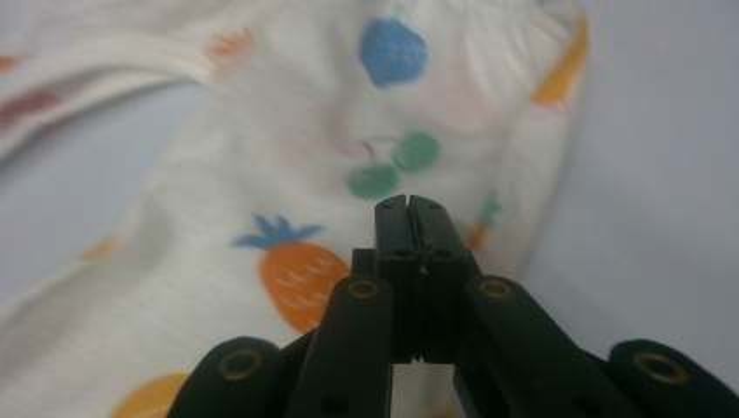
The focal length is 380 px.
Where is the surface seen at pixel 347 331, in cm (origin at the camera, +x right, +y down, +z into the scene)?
(-0.3, 2.0, 6.1)

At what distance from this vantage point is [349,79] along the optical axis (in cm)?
13.3

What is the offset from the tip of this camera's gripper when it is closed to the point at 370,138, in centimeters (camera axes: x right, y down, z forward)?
(-0.8, -3.0, 1.5)

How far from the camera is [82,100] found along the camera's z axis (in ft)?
0.43

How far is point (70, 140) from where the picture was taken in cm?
13.0

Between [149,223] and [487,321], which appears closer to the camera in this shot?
[487,321]

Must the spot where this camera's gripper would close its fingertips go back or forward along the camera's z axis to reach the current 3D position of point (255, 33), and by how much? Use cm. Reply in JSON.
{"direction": "forward", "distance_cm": 2.1}

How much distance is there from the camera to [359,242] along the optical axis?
4.69 inches

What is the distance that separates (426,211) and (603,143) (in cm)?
8.5

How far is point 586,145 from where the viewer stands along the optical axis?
13.3cm

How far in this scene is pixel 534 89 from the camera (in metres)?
0.14

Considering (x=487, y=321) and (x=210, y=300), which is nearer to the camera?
(x=487, y=321)

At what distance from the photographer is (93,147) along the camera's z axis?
130 millimetres

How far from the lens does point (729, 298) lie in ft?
0.38

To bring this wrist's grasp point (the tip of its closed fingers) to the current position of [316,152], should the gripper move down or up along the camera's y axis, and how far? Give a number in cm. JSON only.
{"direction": "up", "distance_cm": 2.5}

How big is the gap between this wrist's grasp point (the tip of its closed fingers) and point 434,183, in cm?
2.3

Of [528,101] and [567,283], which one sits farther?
[528,101]

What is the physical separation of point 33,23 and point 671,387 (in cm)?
22.2

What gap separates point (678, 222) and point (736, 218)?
19mm

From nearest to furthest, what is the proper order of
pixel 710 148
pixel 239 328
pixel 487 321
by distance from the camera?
1. pixel 487 321
2. pixel 239 328
3. pixel 710 148

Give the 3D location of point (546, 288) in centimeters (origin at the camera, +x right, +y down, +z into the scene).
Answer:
(5.5, 2.5, 11.7)

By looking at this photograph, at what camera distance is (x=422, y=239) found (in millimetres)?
82

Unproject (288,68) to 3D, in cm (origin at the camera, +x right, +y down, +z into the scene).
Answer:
(-2.7, -4.8, 12.8)

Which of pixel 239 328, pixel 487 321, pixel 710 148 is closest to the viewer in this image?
pixel 487 321

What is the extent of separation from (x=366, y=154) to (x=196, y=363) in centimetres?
8.2

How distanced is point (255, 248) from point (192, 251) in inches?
0.81

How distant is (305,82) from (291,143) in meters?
0.02
